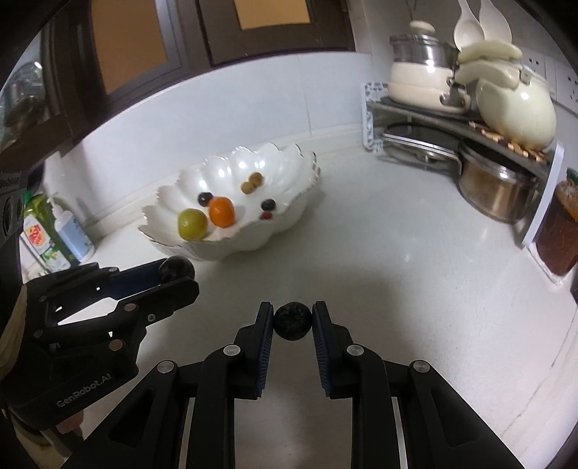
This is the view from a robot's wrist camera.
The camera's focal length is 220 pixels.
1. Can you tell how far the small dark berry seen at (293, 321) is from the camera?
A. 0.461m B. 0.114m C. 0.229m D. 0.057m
B
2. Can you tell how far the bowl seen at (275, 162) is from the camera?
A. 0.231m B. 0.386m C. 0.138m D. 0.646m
B
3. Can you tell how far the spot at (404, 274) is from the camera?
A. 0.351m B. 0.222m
B
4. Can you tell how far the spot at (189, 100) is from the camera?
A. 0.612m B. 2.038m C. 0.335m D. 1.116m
C
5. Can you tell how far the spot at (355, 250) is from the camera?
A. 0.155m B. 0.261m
B
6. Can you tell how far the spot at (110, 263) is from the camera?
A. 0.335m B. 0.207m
A
